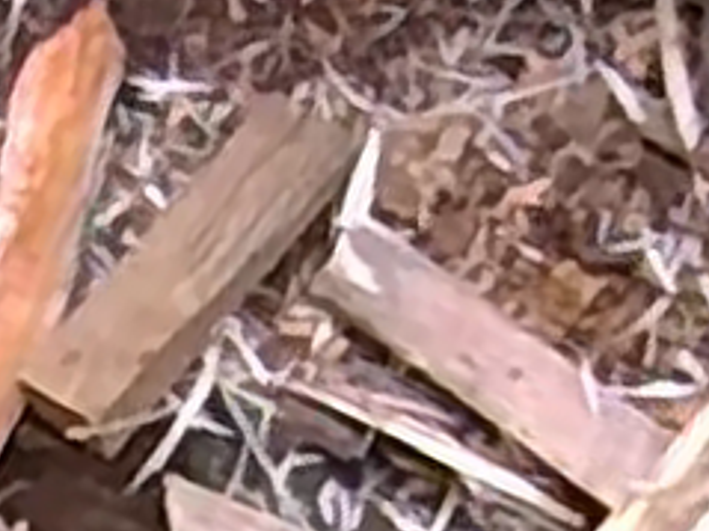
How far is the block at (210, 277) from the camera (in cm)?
107.1
